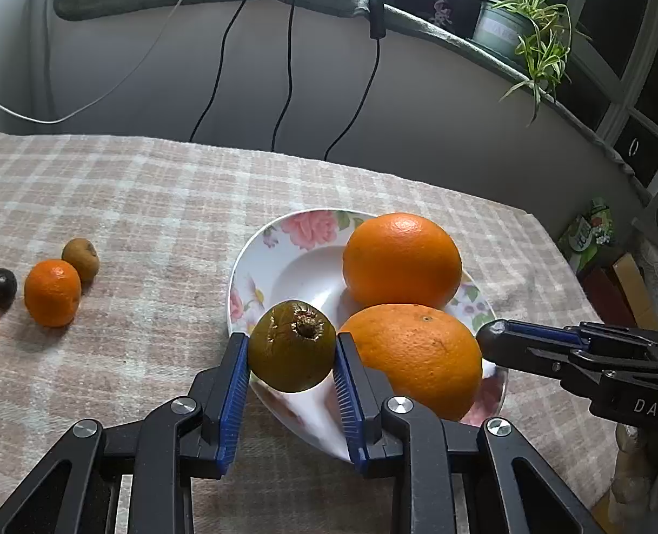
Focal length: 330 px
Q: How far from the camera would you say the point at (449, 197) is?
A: 0.403 meters.
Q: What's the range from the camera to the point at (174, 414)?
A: 0.072 meters.
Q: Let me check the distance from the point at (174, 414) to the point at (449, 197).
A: 0.403 meters.
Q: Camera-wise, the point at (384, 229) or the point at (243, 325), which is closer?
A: The point at (243, 325).
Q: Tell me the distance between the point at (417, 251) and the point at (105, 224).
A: 0.210 meters.
